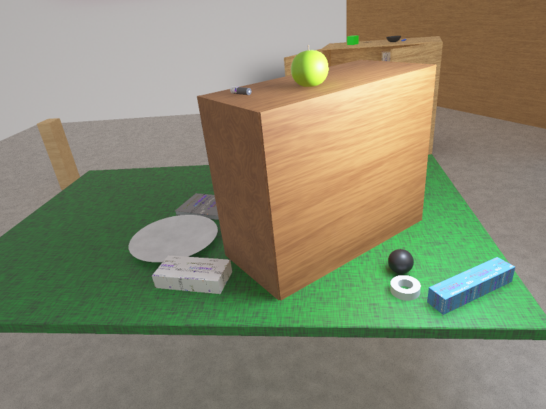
Question: i need the depth for the plate at x=173, y=238
Measure in cm. Don't use digits.
Answer: One hundred fourteen centimetres.

Question: Estimate the distance between the camera and the box at x=470, y=285. Measure in cm. Don't use digits.
Answer: Seventy-nine centimetres.

Question: how far between the plate at x=173, y=238 and the box at x=470, y=285
Measure in cm. Don't use digits.
Answer: Seventy-seven centimetres.

